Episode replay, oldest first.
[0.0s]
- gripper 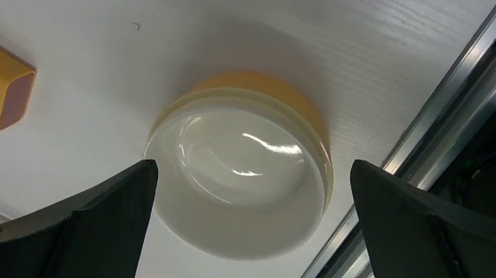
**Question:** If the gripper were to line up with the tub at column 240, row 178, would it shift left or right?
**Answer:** Left

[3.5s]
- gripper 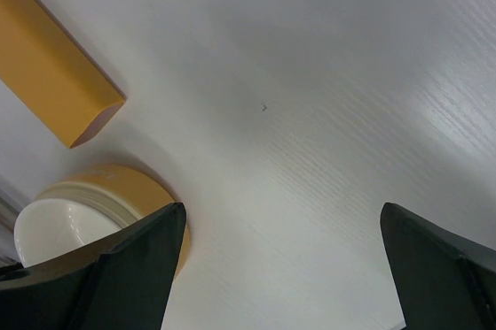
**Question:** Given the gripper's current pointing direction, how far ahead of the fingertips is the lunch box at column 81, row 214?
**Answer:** 52 mm

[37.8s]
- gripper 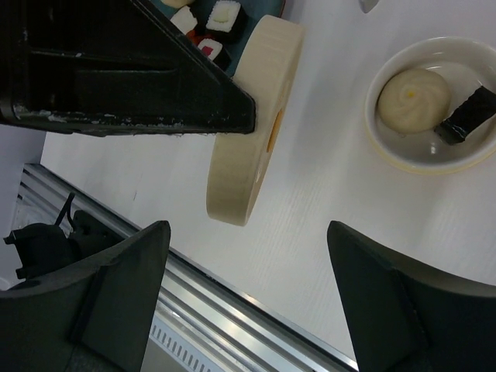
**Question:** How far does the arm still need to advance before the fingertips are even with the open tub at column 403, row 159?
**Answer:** 104 mm

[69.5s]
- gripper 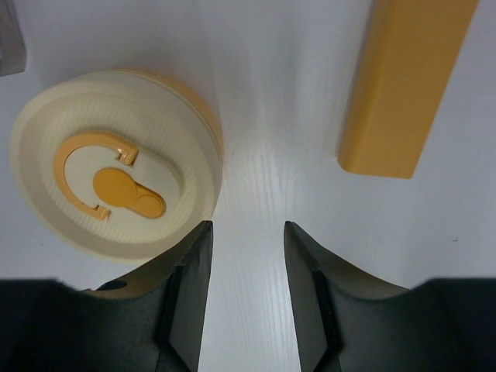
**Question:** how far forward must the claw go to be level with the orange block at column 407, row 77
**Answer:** 85 mm

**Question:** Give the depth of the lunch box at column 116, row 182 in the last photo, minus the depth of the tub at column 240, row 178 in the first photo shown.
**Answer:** -93 mm

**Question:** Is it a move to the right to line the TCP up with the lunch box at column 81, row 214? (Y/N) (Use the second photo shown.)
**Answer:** N

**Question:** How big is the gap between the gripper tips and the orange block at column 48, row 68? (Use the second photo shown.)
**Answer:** 183 mm

